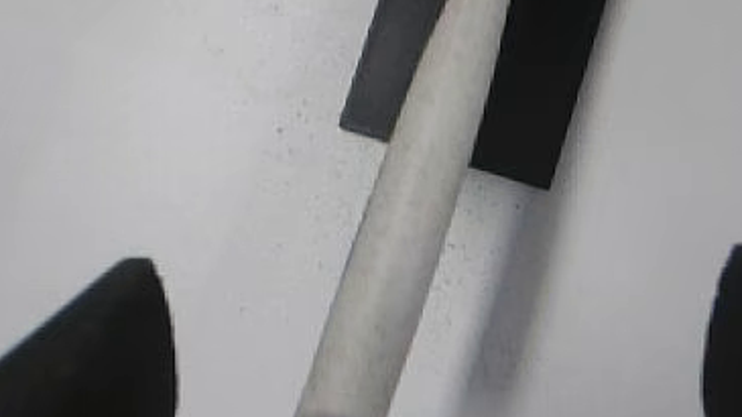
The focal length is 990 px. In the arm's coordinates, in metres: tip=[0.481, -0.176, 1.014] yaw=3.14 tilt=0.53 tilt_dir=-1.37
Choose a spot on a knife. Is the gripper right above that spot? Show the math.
Knife: at (403, 200)
Spot straight below the gripper: (512, 256)
Offset right in the picture ≈ -0.017 m
Offset up in the picture ≈ 0.018 m
Picture right, in the arm's axes = (cos(yaw), sin(yaw)) = (cos(3.14), sin(3.14)) = (-1.000, 0.002)
Picture up, in the arm's axes = (-sin(yaw), cos(yaw)) = (-0.002, -1.000)
Move = offset right × picture right + offset up × picture up = -0.017 × (-1.000, 0.002) + 0.018 × (-0.002, -1.000) = (0.017, -0.018) m
New position = tip + move = (0.481, -0.176) + (0.017, -0.018) = (0.498, -0.194) m
Length of the move = √(0.017² + (-0.018)²) = 0.025 m
Lined up (within 0.02 m)? 0.025 ≥ 0.02, so no
